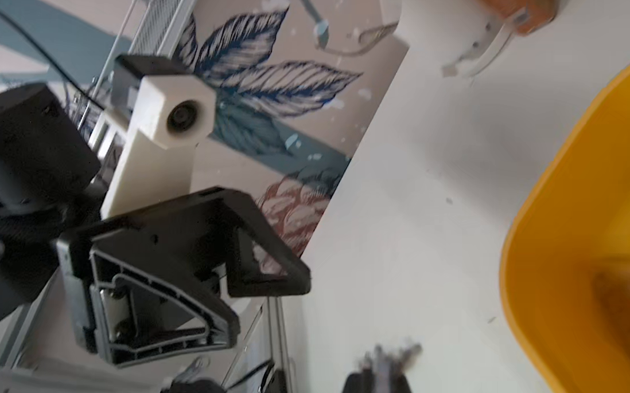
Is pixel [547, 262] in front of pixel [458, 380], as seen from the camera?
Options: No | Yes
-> Yes
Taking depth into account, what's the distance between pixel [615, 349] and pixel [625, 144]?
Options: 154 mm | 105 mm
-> 105 mm
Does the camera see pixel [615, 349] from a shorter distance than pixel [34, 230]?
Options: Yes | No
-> Yes
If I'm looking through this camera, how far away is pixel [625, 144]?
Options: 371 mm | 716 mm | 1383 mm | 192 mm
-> 192 mm
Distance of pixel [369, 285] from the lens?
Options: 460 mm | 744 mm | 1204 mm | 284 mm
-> 460 mm
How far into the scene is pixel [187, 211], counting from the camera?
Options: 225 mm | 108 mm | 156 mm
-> 225 mm
